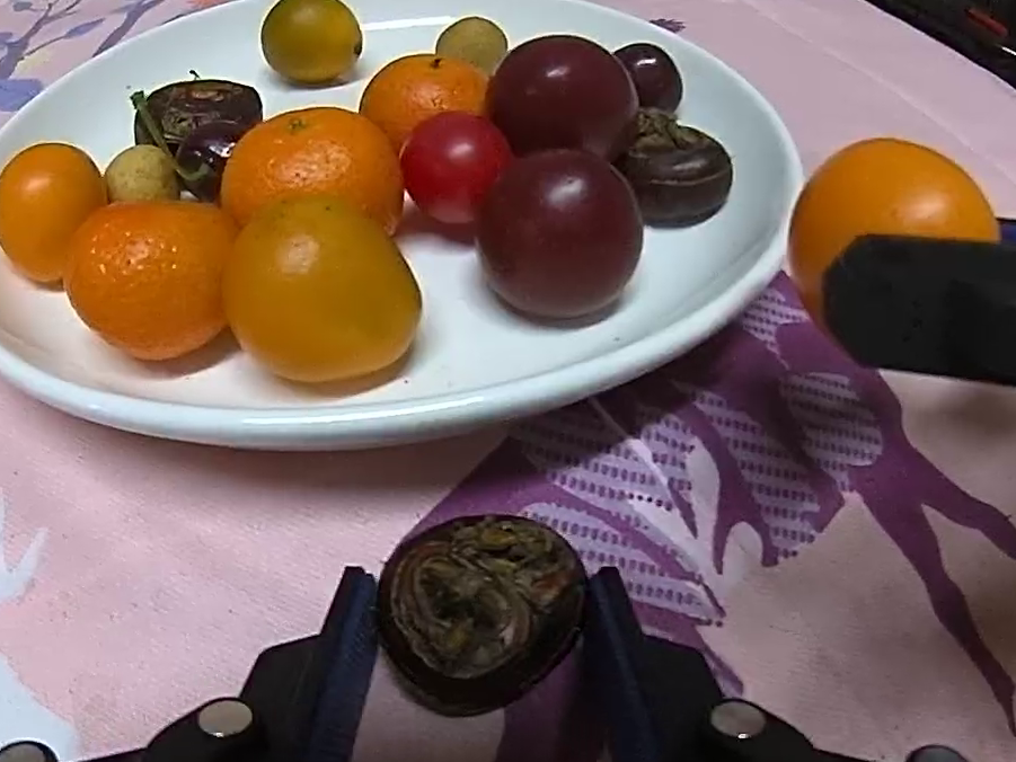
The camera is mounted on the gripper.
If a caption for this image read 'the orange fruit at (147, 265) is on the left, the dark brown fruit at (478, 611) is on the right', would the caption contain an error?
no
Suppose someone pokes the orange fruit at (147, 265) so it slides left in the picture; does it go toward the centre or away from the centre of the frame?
away from the centre
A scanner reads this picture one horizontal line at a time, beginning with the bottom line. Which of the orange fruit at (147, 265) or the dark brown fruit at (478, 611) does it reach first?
the dark brown fruit
